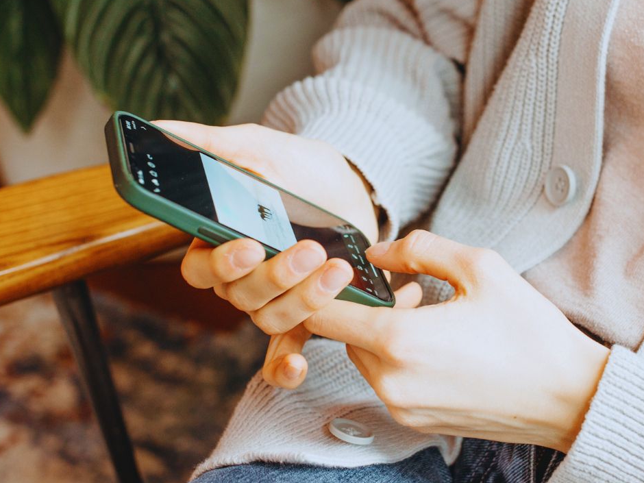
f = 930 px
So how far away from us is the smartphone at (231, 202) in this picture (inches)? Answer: The smartphone at (231, 202) sits about 16.3 inches away.
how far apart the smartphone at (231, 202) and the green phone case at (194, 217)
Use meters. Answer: I'd say 0.035 meters.
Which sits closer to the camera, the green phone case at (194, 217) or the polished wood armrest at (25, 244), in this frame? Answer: It looks like the green phone case is nearer.
